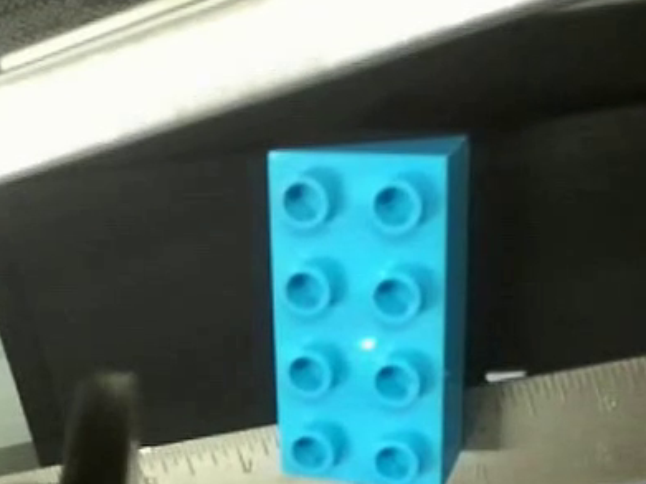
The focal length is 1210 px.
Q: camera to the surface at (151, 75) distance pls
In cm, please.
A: The depth is 22.8cm.
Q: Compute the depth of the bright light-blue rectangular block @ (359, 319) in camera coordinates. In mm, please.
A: Around 228mm.
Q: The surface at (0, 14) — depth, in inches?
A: It's 49.4in away.
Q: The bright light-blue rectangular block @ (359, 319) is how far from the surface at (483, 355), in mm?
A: About 39mm apart.
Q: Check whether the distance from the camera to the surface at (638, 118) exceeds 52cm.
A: No
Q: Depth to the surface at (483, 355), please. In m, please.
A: It's 0.255m away.
